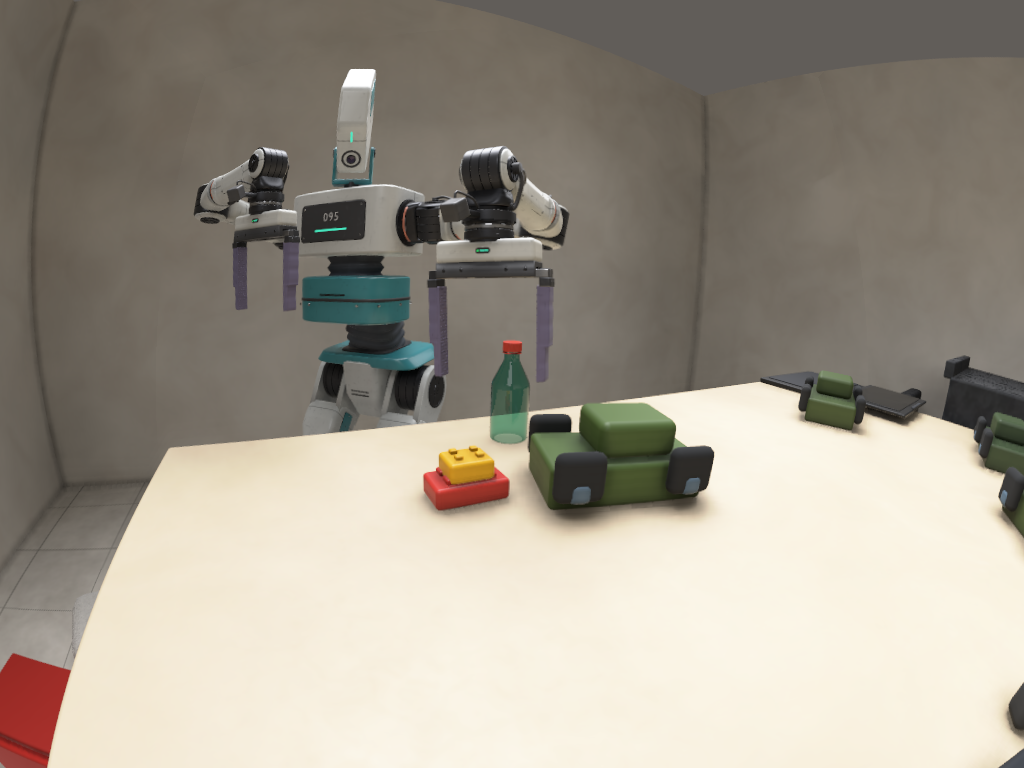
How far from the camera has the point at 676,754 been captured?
0.213 metres

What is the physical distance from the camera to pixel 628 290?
9.579 feet

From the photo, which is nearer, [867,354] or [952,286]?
[952,286]

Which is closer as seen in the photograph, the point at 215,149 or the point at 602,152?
the point at 215,149

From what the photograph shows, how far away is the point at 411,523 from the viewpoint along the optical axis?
500mm

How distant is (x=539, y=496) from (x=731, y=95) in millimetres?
3500

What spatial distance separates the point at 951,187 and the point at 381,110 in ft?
10.111

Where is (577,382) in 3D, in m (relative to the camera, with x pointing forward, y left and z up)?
(2.892, -0.421, 0.010)

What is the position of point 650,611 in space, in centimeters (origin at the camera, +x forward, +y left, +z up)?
(36.3, -12.6, -20.6)

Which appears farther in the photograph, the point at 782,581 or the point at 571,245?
the point at 571,245

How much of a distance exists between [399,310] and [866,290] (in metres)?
2.587

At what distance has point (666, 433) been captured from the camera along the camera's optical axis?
0.560 m

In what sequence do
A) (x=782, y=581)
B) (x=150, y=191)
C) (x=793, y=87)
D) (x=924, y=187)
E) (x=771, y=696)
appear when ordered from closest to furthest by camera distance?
1. (x=771, y=696)
2. (x=782, y=581)
3. (x=150, y=191)
4. (x=924, y=187)
5. (x=793, y=87)

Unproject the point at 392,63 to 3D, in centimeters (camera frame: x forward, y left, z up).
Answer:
(187.9, 61.7, 165.4)

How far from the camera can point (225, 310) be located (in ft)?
6.009

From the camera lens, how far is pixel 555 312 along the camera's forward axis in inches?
105.94

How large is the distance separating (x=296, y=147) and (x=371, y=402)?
1.465m

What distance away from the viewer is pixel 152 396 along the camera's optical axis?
1726 mm

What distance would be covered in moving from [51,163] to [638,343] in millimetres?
3713

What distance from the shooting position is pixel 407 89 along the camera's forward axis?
1.958m

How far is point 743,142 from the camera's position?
2.667 meters

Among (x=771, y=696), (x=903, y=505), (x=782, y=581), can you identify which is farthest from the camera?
(x=903, y=505)

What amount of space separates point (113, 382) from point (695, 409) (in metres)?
2.446
